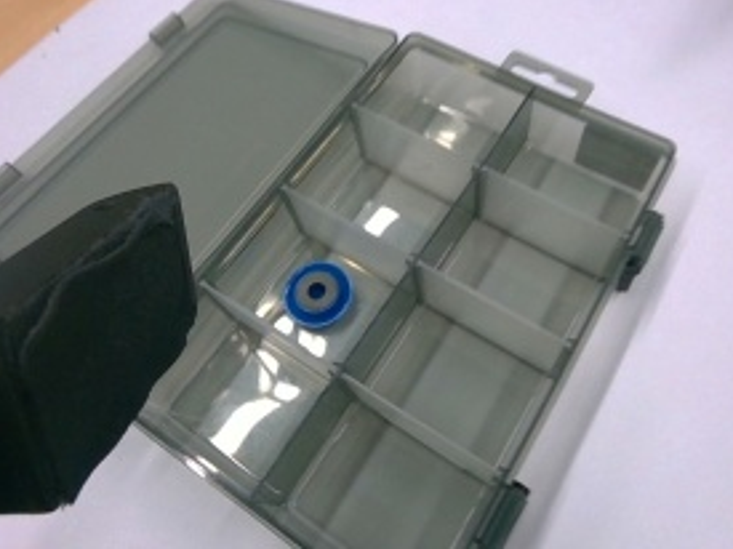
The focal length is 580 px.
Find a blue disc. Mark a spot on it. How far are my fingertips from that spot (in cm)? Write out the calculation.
Where the fingertips would meet: pixel (460, 204), depth ≈ 10.8 cm
Blue disc: pixel (318, 289), depth ≈ 25.0 cm
Ahead = object depth - fingertip depth = 25.0 - 10.8 = 14.2 cm
Right of the fingertips ≈ -5.5 cm
Down from the fingertips ≈ 3.0 cm
Distance = sqrt(ahead^2 + right^2 + down^2) = sqrt(14.2^2 + (-5.5)^2 + 3.0^2) = 15.5 cm
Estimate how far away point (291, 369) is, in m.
0.236
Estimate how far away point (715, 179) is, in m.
0.273
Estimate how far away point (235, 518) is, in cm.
21.3
